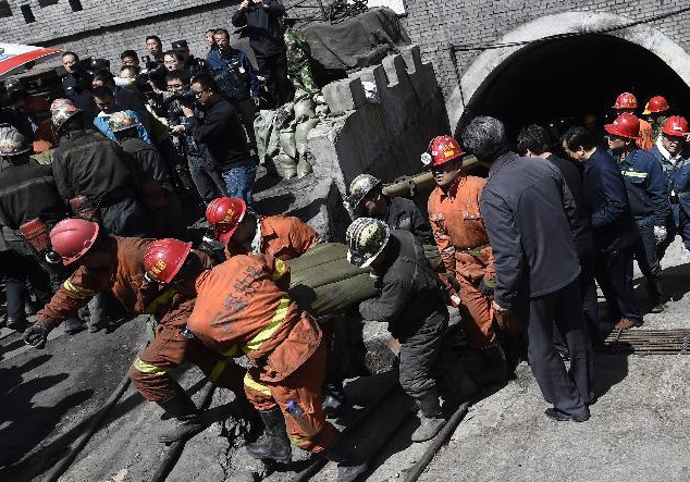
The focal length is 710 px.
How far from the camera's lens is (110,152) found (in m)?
6.57

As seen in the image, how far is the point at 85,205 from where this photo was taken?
6.51m

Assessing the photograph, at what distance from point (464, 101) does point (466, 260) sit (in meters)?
9.57

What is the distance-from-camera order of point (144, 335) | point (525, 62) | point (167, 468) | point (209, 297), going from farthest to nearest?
1. point (525, 62)
2. point (144, 335)
3. point (167, 468)
4. point (209, 297)

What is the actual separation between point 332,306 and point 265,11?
6789mm

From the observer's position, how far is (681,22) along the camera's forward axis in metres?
12.1

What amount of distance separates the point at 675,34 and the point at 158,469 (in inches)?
446

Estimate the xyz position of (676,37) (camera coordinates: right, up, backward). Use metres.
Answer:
(5.87, 3.61, -12.26)

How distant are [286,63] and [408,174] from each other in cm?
264

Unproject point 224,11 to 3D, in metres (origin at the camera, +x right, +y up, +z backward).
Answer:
(-2.42, 4.65, -14.67)

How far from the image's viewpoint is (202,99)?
7.16 meters

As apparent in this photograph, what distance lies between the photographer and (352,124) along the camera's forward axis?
356 inches

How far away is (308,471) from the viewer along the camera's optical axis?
4.95 metres

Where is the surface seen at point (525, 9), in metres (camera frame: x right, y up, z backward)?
(3.32, 4.27, -12.94)

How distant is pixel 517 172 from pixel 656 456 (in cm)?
190

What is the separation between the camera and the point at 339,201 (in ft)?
26.9

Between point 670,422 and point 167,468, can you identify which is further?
point 167,468

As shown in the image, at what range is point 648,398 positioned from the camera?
186 inches

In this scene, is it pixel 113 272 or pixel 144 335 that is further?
pixel 144 335

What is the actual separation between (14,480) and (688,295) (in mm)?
5936

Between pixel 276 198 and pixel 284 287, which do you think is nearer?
pixel 284 287

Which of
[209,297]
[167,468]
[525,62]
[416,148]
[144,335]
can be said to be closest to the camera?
[209,297]

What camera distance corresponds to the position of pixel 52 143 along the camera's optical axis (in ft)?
27.6
